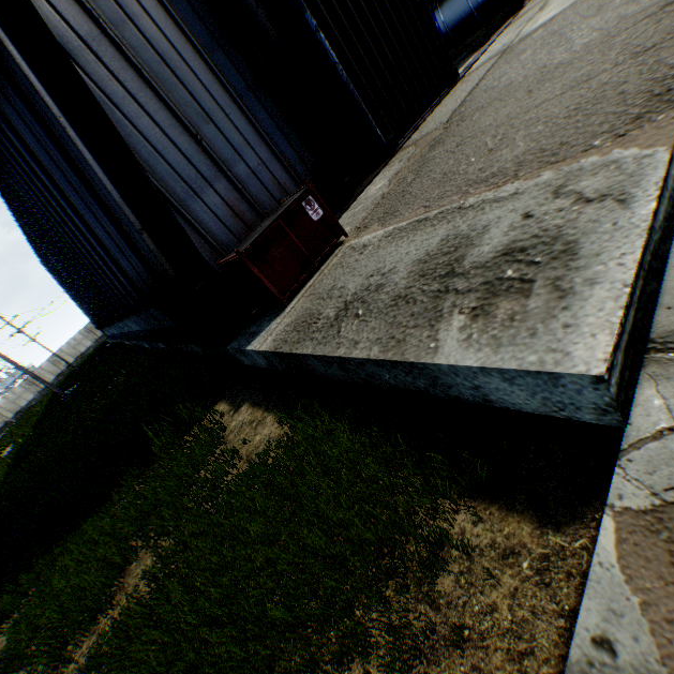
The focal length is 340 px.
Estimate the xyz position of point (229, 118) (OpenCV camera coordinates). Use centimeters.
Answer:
(-217, -444, 698)

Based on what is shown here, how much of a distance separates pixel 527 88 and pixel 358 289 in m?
5.04

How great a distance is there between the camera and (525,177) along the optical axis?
3801 mm

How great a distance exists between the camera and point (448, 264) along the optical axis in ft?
11.6

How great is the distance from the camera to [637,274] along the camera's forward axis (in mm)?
2132

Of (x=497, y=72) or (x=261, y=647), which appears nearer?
(x=261, y=647)

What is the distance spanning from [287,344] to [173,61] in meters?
5.91

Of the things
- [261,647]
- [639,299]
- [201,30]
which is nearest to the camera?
[639,299]

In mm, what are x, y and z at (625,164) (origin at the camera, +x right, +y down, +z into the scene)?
(2409, -1443, 2868)

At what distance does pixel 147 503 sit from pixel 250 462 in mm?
2180

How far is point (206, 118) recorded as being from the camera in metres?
6.70

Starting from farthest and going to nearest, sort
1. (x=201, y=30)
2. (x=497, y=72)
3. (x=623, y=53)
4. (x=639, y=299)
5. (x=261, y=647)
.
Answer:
(x=497, y=72) → (x=201, y=30) → (x=623, y=53) → (x=261, y=647) → (x=639, y=299)

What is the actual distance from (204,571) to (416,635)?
7.71ft

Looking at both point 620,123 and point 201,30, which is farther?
point 201,30

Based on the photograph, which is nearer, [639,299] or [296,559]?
[639,299]

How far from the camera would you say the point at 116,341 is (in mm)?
33031

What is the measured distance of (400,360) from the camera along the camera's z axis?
293 cm

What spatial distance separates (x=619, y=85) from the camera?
3.92 meters

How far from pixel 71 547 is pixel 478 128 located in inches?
412

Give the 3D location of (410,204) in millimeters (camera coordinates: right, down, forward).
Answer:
(1210, -2177, 5621)

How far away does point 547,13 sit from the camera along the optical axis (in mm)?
9757

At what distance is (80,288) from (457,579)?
1079 inches

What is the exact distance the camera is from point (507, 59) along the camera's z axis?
28.8 feet
